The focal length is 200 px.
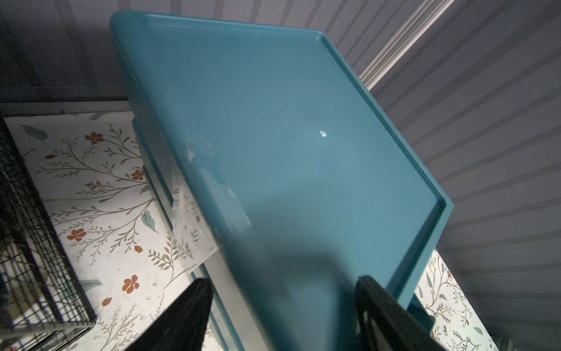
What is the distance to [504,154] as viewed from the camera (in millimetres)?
415

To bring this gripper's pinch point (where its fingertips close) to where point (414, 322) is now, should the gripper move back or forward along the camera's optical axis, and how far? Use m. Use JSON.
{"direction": "back", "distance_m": 0.028}

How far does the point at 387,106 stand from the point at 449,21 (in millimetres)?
209

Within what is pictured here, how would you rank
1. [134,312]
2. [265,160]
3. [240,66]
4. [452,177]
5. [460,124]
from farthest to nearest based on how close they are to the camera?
1. [452,177]
2. [460,124]
3. [134,312]
4. [240,66]
5. [265,160]

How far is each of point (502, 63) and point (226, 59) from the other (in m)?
0.570

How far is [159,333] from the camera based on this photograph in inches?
2.41

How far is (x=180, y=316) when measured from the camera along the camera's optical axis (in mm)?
68

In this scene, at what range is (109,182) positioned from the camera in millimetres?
259

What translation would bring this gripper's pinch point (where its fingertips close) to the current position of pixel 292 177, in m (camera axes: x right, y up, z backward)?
(0.007, 0.049, -0.017)

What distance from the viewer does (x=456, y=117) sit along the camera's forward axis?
0.469m

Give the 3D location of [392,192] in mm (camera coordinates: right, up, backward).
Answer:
(82, -12, -144)

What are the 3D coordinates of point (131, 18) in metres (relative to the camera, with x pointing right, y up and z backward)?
(-0.076, 0.075, -0.100)

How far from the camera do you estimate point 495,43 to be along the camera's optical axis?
0.399 m

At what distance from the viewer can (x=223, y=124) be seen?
10.8 centimetres

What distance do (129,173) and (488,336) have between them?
30.00 inches

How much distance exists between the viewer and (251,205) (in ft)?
0.313

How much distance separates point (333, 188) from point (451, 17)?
0.591 metres

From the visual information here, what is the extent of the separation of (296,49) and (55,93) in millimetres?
354

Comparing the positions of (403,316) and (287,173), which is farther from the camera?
(287,173)

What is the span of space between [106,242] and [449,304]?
0.633 m

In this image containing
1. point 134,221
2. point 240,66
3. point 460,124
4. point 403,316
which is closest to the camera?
point 403,316

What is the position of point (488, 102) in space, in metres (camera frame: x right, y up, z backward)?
(0.446, 0.147, -0.421)

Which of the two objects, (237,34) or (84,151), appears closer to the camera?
(237,34)

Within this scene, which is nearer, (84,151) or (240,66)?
(240,66)

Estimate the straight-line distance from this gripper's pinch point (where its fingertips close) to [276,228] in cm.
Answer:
2.6

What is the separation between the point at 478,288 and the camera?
496mm

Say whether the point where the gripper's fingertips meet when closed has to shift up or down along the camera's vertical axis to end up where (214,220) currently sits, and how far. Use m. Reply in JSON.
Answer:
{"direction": "up", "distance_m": 0.033}
